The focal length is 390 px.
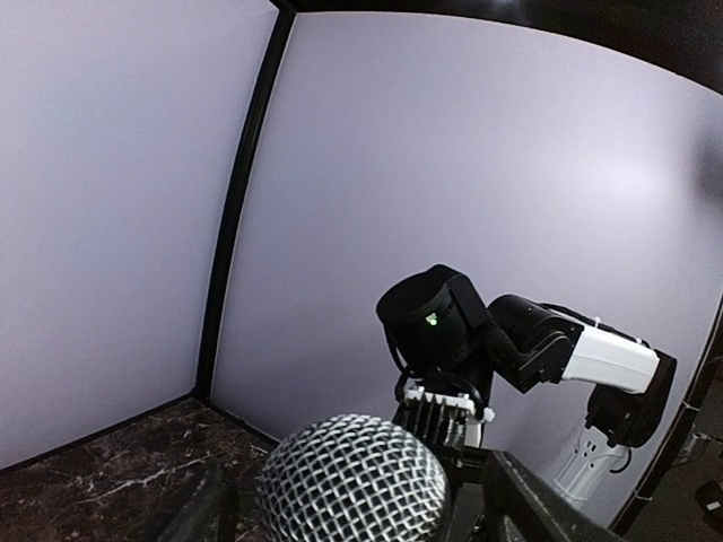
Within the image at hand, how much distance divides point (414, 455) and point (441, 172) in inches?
25.73

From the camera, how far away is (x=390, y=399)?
0.74 meters

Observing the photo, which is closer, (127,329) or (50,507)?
(50,507)

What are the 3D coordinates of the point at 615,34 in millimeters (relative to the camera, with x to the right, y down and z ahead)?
(635, -576, 663)

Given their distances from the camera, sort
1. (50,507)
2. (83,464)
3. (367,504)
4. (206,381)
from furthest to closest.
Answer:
(206,381) > (83,464) > (50,507) > (367,504)

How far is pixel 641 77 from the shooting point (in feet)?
1.66

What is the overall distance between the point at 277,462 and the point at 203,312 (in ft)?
2.81

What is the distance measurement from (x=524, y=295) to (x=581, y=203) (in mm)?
189

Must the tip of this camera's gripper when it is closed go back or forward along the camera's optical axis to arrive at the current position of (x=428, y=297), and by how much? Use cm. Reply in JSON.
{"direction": "forward", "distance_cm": 17.4}

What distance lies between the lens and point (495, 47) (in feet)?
2.01

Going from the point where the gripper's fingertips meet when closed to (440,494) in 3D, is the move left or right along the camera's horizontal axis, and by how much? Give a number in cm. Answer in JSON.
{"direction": "right", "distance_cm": 1.7}

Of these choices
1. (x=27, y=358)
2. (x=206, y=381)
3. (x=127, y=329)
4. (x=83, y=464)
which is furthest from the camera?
(x=206, y=381)

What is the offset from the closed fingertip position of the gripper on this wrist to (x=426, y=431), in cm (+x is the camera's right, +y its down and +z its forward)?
(3.2, 1.9, 7.3)

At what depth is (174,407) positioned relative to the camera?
2.569 feet

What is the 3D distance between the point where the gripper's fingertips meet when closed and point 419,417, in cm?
8.5

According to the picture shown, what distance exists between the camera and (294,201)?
80.0cm

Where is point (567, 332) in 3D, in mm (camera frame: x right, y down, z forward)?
(178, 50, 285)

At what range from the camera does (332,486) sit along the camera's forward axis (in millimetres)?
74

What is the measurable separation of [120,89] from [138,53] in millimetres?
69

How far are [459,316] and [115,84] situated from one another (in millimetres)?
605

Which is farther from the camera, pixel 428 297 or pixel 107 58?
pixel 107 58

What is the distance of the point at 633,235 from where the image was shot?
54.4 centimetres

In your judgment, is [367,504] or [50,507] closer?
[367,504]

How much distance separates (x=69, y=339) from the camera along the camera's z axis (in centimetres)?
54.0

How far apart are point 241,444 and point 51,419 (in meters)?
0.39

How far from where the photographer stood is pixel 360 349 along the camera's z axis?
0.76 meters

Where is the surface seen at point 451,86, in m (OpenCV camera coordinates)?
(0.185, -0.348, 0.653)
